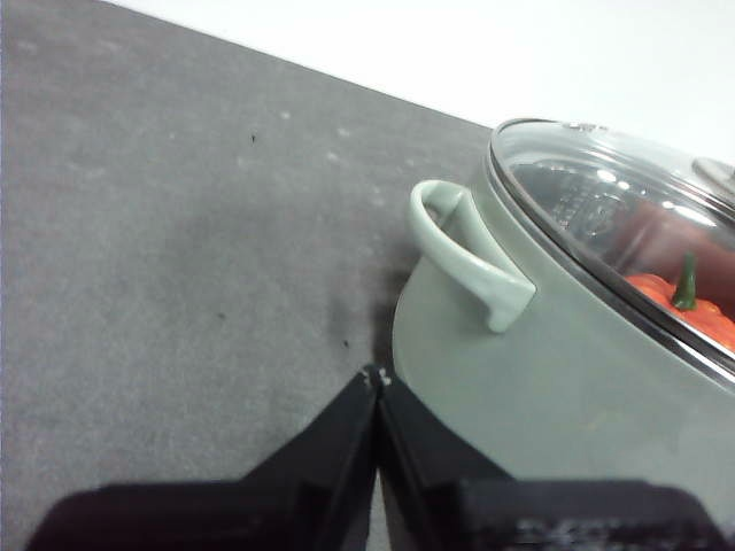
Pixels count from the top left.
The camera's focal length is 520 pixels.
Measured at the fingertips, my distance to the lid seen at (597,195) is 25.0cm.
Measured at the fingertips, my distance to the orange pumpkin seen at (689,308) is 20.3cm.
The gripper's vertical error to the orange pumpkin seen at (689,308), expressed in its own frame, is 3.5cm down.
